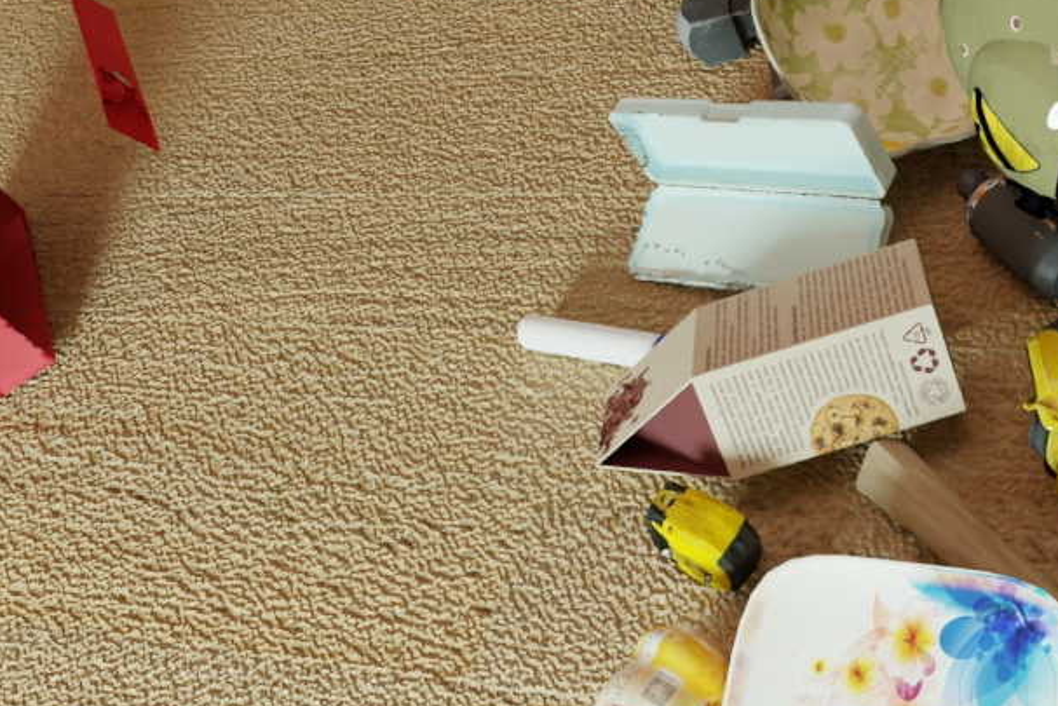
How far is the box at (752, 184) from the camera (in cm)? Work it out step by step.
Edges: (633, 157), (891, 161)
Physical size ≈ 16.3 cm
Apparent size = √((891 - 633)² + (161 - 157)²) = 258 px
Focal length ≈ 1600 px
Depth = focal length × physical size / apparent size = 1600 × 16.3 / 258 = 101.1 cm
